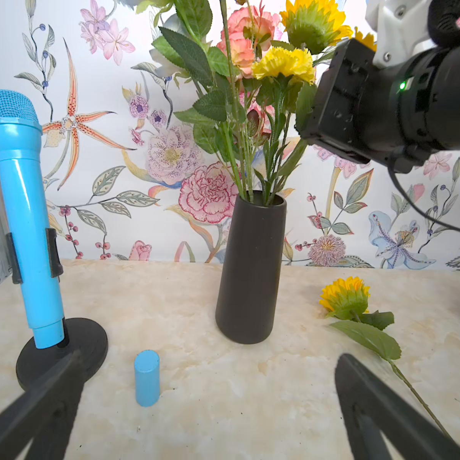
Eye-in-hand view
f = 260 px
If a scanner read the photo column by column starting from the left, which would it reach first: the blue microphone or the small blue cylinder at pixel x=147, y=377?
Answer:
the blue microphone
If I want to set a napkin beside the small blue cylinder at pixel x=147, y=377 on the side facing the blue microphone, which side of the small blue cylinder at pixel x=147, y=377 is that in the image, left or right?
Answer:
left
